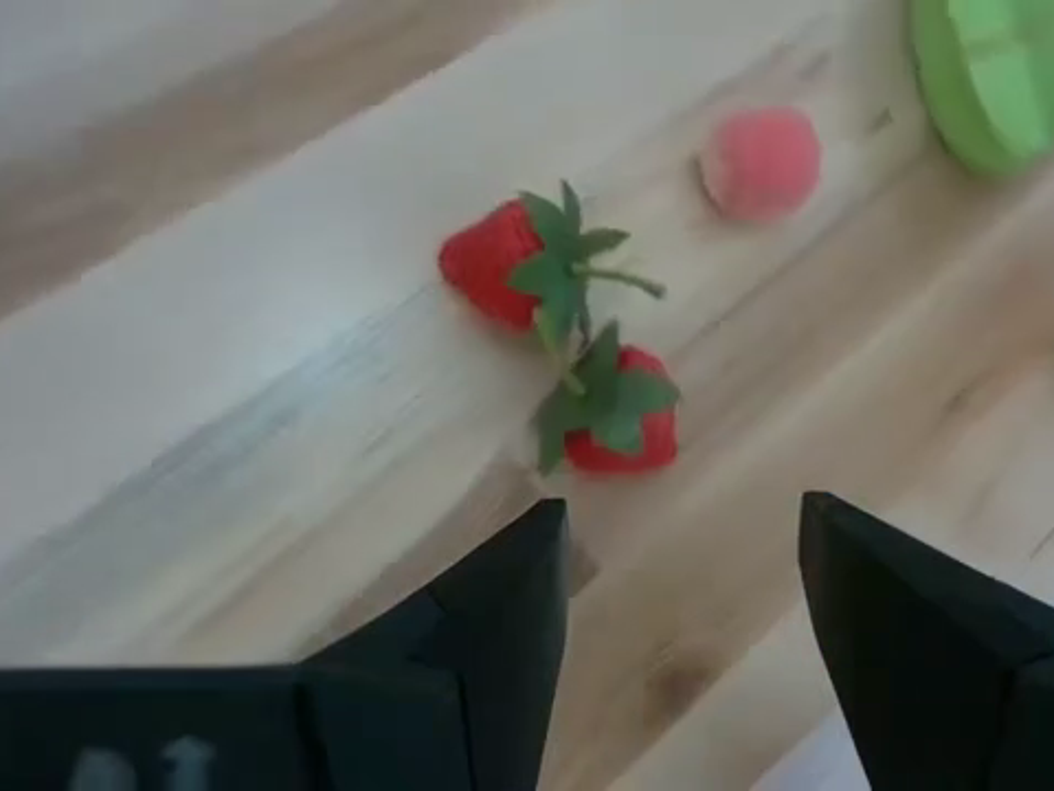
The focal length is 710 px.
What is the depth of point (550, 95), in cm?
19.5
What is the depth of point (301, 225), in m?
0.174
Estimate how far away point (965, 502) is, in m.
0.218
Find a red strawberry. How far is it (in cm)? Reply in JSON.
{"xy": [604, 418], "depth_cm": 16.0}
